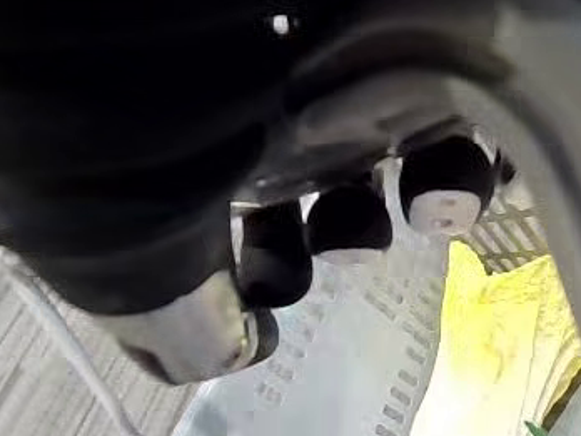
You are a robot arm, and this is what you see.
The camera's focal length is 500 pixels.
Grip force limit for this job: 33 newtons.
Could you estimate how far the point at (132, 211) is from the camera? [mm] 70 mm
What's the range from the camera to the point located at (486, 376)? [mm] 304 mm
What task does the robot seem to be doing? The robot seems to be reaching into or over a basket to handle an item.
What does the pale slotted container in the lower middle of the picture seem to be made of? plastic
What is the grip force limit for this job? The grip force limit is 33 newtons.
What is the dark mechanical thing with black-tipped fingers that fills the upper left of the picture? a robot hand
